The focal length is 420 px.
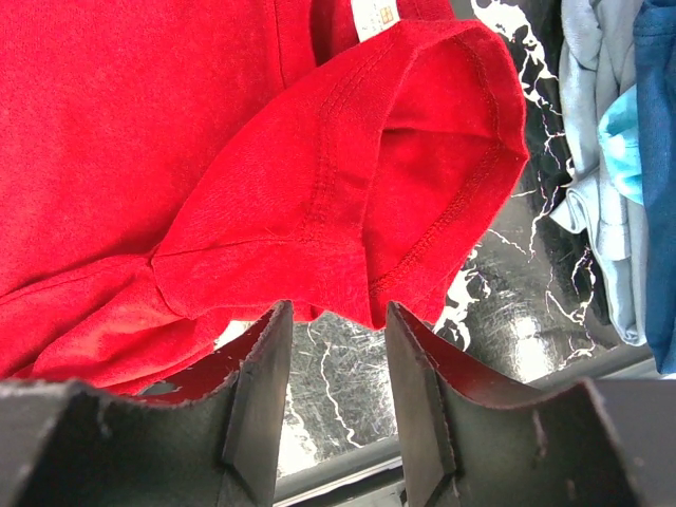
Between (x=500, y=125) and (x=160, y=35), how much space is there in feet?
0.539

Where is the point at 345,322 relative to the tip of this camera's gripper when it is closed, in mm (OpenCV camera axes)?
(4, 21, 111)

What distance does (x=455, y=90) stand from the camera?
189 mm

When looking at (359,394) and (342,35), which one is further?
(359,394)

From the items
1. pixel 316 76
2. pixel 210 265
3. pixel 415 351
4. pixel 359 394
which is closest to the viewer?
pixel 415 351

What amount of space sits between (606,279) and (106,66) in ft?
0.997

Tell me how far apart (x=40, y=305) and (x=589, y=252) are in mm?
324

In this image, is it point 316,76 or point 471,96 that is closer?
point 316,76

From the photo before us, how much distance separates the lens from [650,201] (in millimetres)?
198

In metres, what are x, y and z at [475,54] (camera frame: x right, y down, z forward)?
(0.054, -0.082, 0.165)

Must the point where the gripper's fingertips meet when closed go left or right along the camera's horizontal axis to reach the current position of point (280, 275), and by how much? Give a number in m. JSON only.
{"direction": "left", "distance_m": 0.026}

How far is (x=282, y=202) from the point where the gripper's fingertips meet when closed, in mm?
52

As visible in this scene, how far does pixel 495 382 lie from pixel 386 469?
28.2 centimetres

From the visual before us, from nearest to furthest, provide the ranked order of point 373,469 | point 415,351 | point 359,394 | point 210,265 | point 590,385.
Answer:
1. point 590,385
2. point 415,351
3. point 210,265
4. point 359,394
5. point 373,469

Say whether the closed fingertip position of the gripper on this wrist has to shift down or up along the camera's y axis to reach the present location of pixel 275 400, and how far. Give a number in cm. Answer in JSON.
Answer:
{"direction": "down", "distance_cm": 2.0}

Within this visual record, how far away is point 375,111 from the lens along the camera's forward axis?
141mm

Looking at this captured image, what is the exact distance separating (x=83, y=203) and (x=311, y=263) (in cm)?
12.6

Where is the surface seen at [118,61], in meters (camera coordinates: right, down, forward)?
(-0.104, -0.092, 0.191)

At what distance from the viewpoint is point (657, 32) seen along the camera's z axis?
0.157m

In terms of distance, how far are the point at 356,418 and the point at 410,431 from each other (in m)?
0.201

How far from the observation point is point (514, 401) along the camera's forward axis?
0.062 m

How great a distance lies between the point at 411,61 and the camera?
0.440 ft

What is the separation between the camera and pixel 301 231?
0.172 metres

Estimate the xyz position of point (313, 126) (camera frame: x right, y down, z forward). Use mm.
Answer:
(-11, -49, 155)

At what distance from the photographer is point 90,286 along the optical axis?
0.211 m

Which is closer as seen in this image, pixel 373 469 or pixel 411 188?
pixel 411 188

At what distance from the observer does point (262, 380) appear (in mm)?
96
